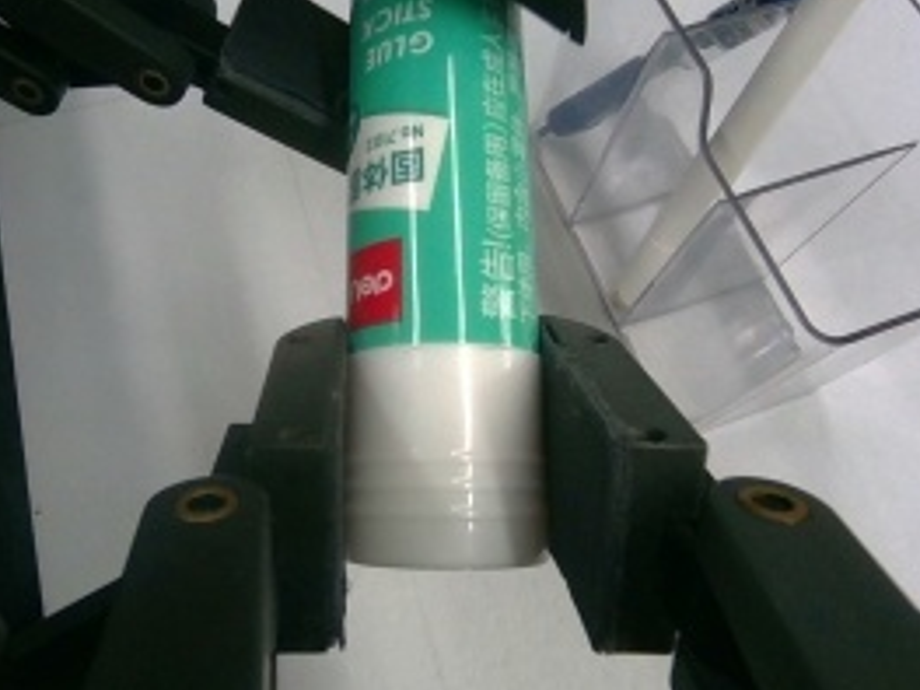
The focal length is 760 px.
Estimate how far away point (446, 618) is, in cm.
22.6
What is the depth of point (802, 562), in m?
0.06
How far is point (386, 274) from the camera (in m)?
0.09
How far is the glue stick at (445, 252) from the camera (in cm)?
9.4
